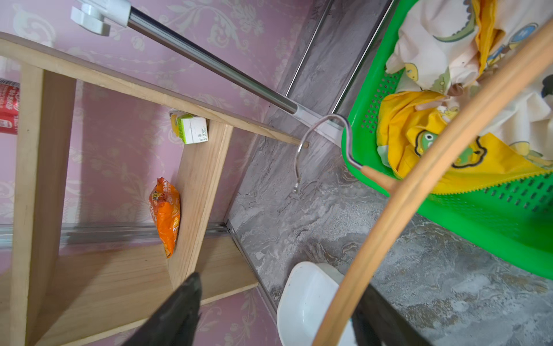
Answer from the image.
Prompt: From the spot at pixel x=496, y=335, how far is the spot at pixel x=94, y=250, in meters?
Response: It's about 0.727 m.

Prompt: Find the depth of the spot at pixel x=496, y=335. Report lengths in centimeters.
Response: I'd estimate 22.3 cm.

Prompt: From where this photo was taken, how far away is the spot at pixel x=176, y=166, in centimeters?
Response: That's 55.2 cm.

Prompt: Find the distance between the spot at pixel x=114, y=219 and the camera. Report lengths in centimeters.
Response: Around 52.5 cm.

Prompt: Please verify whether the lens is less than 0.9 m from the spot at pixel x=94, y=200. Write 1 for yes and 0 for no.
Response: 1

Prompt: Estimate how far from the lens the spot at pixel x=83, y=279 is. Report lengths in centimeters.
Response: Approximately 39.2 cm.

